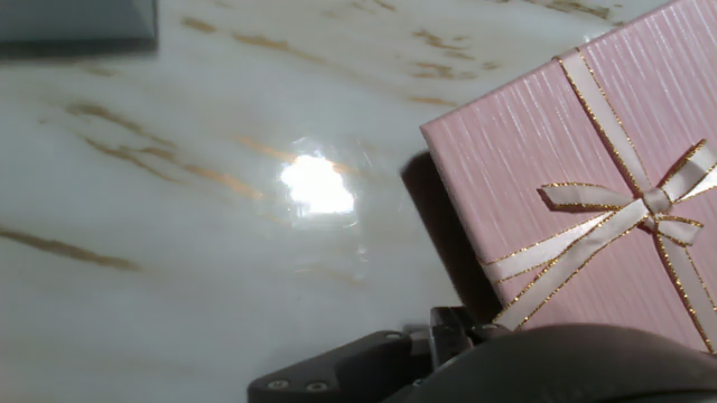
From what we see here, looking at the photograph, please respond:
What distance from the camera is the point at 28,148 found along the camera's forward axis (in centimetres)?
26.9

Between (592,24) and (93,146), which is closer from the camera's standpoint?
(93,146)

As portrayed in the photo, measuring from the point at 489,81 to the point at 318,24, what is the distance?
10.6 cm

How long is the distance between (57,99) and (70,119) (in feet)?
0.043

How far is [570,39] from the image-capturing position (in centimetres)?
31.4

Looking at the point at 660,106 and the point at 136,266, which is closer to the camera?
the point at 660,106

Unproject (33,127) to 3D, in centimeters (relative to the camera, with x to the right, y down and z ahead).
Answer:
(-17.7, -4.1, 27.1)

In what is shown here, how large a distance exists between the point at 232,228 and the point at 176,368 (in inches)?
3.01

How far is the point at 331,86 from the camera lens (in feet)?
0.960

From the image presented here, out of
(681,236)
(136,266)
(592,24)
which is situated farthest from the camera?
(592,24)

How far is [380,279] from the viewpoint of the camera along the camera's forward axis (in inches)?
11.00

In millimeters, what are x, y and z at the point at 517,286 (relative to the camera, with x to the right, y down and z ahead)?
(66, 36, 223)

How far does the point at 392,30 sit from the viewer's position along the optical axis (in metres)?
0.301

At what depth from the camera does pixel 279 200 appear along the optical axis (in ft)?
0.919

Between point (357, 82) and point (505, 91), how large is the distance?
99 mm

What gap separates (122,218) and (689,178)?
0.270m

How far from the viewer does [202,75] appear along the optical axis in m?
0.285

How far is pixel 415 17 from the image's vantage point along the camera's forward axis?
30.4cm

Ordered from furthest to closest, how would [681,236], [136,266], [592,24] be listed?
[592,24] → [136,266] → [681,236]

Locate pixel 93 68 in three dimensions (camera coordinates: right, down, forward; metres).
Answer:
(-0.149, -0.074, 0.279)

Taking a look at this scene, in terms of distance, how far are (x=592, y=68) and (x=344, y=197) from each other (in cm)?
13.8

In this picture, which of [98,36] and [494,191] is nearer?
[494,191]

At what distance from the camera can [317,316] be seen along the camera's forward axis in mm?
273
